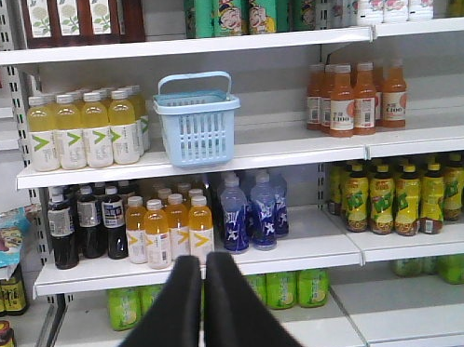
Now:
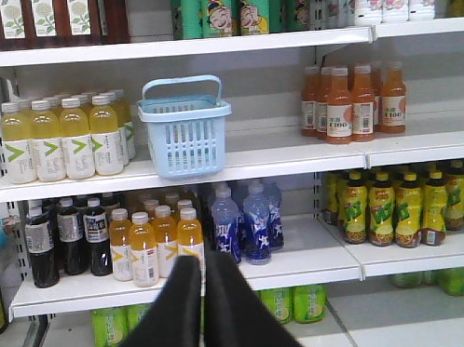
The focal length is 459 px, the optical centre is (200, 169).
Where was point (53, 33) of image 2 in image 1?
[77, 32]
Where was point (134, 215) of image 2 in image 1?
[149, 202]
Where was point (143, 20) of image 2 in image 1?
[159, 20]
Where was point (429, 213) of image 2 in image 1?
[427, 203]
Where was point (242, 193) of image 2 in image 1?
[250, 182]
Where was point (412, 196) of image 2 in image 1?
[411, 187]
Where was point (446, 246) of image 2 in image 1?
[444, 235]
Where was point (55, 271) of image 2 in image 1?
[75, 254]
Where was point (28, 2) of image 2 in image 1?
[54, 4]
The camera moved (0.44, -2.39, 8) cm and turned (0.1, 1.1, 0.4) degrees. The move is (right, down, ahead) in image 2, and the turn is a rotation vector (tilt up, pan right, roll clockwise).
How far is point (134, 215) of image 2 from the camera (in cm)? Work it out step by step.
Match in image 1: (149, 202)
Lens distortion: small
With the camera's turn undone = (149, 202) rotated by (-0.1, -1.1, -0.4) degrees = (140, 203)
Shift in y = 203 − 215 = -12 px
Pixels from centre = 203 − 169 = 34 px
Depth = (focal length × move down − pixels from centre × move ahead) / shift = (459 × (-2.39) − 34 × 8) / (-12) = (-1097.01 − 272) / (-12) = -1369.01 / (-12) = 114.1 cm
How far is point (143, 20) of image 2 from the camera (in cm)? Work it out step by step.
Match in image 1: (159, 20)
Lens distortion: small
With the camera's turn undone = (159, 20) rotated by (-0.1, -1.1, -0.4) degrees = (149, 21)
Shift in x = 149 − 143 = 6 px, too small to triangulate
Depth ≈ 128.1 cm
